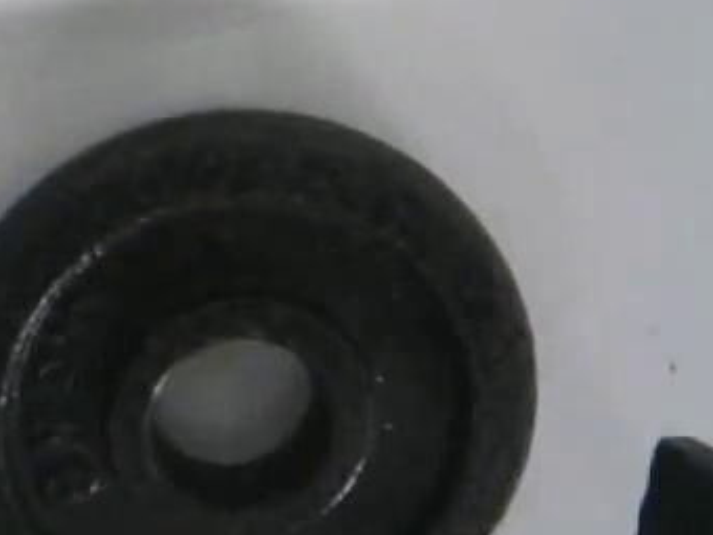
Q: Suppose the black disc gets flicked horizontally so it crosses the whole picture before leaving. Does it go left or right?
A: Right.
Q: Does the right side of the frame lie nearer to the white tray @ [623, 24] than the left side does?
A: Yes.
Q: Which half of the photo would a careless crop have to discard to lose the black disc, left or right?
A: Left.
